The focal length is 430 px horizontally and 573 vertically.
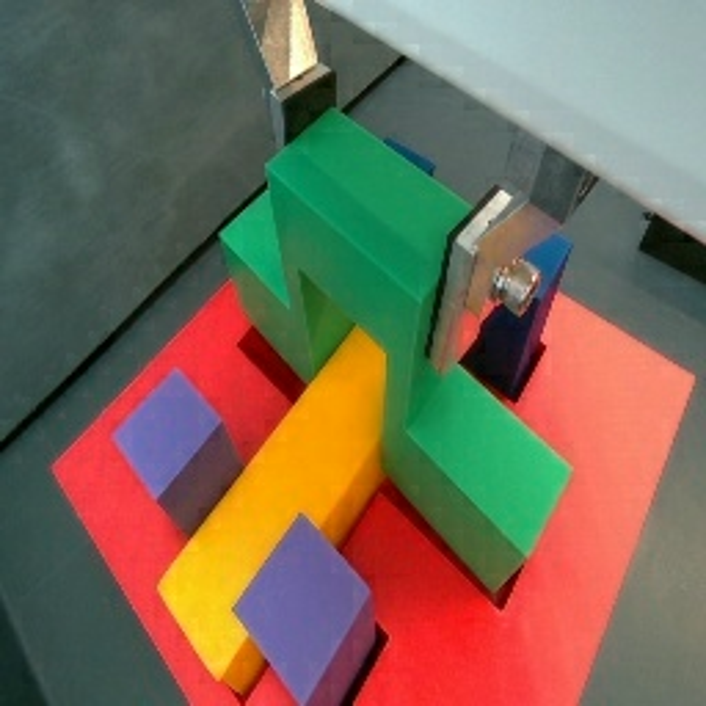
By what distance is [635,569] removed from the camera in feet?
0.729

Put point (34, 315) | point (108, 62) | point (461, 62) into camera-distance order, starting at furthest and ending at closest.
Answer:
1. point (108, 62)
2. point (34, 315)
3. point (461, 62)

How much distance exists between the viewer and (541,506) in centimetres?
14.8

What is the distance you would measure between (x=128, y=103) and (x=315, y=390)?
256 millimetres

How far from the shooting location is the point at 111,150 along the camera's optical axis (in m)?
0.321

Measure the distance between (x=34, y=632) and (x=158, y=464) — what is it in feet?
0.518

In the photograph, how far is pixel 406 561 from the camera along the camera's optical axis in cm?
18.3

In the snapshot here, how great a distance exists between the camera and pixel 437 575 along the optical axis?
179 mm

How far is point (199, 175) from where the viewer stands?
355mm

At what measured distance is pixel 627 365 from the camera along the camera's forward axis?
0.705ft

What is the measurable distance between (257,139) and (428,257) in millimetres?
303

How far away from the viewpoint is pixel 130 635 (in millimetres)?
229

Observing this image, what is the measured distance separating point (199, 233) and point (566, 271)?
286 millimetres

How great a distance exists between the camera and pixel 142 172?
1.089ft

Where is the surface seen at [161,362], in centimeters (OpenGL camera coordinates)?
(-10.3, -0.3, -24.1)

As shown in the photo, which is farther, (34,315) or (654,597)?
(34,315)

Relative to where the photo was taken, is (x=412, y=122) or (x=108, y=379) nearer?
(x=108, y=379)

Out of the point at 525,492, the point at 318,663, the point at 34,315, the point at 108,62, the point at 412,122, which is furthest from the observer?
the point at 412,122

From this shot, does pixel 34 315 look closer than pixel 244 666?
No

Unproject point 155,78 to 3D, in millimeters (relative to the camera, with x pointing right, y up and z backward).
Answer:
(-149, 164, -337)

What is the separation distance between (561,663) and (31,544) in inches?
11.29

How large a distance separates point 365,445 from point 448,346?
0.064m

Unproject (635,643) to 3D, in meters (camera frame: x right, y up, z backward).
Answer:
(0.141, -0.105, -0.207)
